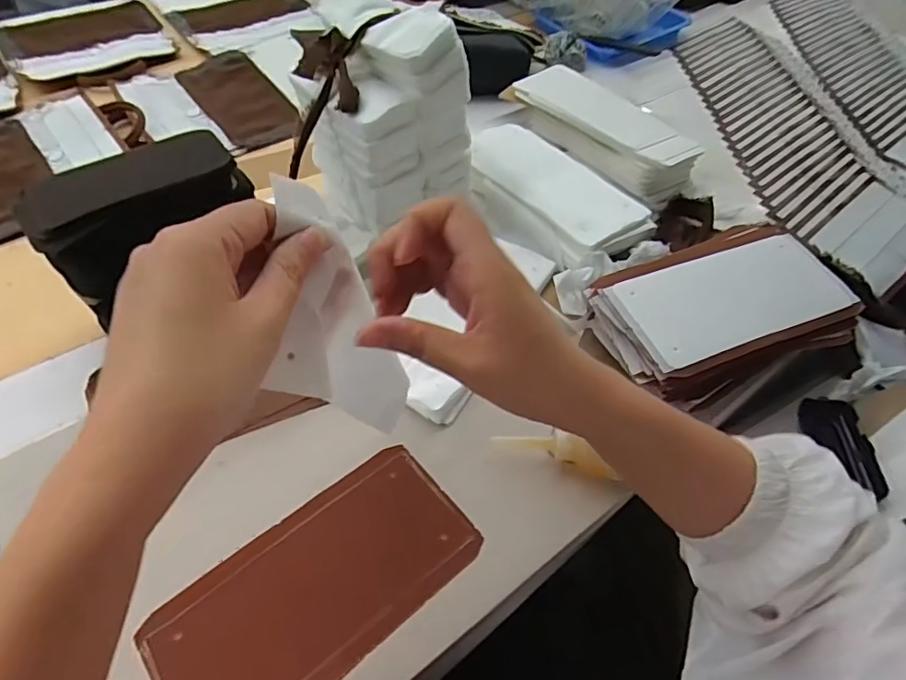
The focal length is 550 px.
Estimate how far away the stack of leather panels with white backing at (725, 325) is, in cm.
59.3
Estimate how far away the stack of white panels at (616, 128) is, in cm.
80.3
